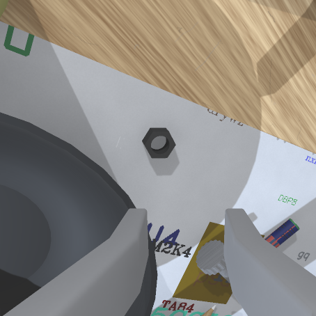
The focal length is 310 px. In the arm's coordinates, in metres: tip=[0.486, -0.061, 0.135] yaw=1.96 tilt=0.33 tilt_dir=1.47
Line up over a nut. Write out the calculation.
Nut: at (162, 150)
Going straight down, the gripper lands at: (153, 171)
Error right in the picture ≈ 0.005 m
Error up in the picture ≈ 0.015 m
Picture right, in the arm's axes = (cos(yaw), sin(yaw)) = (cos(1.96), sin(1.96)) = (-0.379, 0.925)
Picture up, in the arm's axes = (-sin(yaw), cos(yaw)) = (-0.925, -0.379)
Move = error right × picture right + error up × picture up = 0.005 × (-0.379, 0.925) + 0.015 × (-0.925, -0.379) = (-0.016, -0.001) m
Goal = tip + move = (0.486, -0.061) + (-0.016, -0.001) = (0.470, -0.062) m
Length of the move = √((-0.016)² + (-0.001)²) = 0.016 m
Lined up before the move (within 0.02 m)? 0.016 < 0.02, so yes
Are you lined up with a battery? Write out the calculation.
Battery: at (282, 233)
Going straight down, the gripper lands at: (153, 171)
Error right in the picture ≈ 0.094 m
Error up in the picture ≈ -0.058 m
Picture right, in the arm's axes = (cos(yaw), sin(yaw)) = (cos(1.96), sin(1.96)) = (-0.379, 0.925)
Picture up, in the arm's axes = (-sin(yaw), cos(yaw)) = (-0.925, -0.379)
Move = error right × picture right + error up × picture up = 0.094 × (-0.379, 0.925) + (-0.058) × (-0.925, -0.379) = (0.018, 0.109) m
Goal = tip + move = (0.486, -0.061) + (0.018, 0.109) = (0.504, 0.048) m
Length of the move = √(0.018² + 0.109²) = 0.110 m
Lined up (within 0.02 m)? 0.110 ≥ 0.02, so no
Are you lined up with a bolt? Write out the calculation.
Bolt: at (212, 259)
Going straight down, the gripper lands at: (153, 171)
Error right in the picture ≈ 0.035 m
Error up in the picture ≈ -0.062 m
Picture right, in the arm's axes = (cos(yaw), sin(yaw)) = (cos(1.96), sin(1.96)) = (-0.379, 0.925)
Picture up, in the arm's axes = (-sin(yaw), cos(yaw)) = (-0.925, -0.379)
Move = error right × picture right + error up × picture up = 0.035 × (-0.379, 0.925) + (-0.062) × (-0.925, -0.379) = (0.044, 0.056) m
Goal = tip + move = (0.486, -0.061) + (0.044, 0.056) = (0.530, -0.005) m
Length of the move = √(0.044² + 0.056²) = 0.071 m
Lined up (within 0.02 m)? 0.071 ≥ 0.02, so no
